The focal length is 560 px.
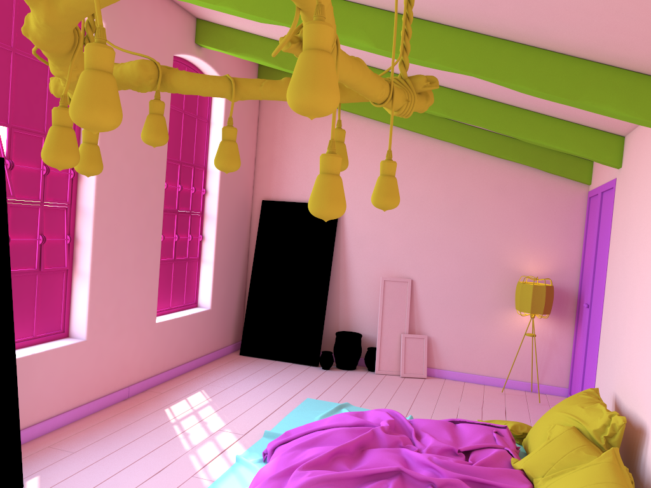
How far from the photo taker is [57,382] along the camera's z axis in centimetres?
480

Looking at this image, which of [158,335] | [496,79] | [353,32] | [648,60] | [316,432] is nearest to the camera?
[648,60]

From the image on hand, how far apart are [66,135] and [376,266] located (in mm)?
6338

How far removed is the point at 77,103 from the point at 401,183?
6705 millimetres

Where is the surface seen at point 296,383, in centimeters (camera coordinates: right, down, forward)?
(-35, 159, 672)

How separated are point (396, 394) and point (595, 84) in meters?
4.18

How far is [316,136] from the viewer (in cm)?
795

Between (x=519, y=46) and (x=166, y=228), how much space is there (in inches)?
172

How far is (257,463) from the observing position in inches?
175

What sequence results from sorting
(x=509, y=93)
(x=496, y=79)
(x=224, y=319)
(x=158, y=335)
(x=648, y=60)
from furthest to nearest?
(x=224, y=319) > (x=158, y=335) > (x=509, y=93) > (x=496, y=79) > (x=648, y=60)

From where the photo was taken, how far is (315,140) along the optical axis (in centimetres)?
795

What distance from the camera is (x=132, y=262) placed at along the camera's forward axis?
18.5 ft

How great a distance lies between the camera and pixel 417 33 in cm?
386

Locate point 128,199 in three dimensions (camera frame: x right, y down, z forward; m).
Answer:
(-1.92, -0.49, 5.50)

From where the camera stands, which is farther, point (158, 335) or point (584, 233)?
point (584, 233)

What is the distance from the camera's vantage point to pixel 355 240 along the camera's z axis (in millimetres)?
7812

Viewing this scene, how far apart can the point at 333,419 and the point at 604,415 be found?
1975 millimetres

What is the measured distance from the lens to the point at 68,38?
147 centimetres

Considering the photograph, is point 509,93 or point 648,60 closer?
point 648,60

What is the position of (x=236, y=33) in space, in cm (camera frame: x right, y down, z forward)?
(-99, -240, 623)

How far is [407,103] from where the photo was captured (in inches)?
82.7

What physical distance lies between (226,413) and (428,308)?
3201 millimetres

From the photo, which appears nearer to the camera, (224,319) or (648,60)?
(648,60)
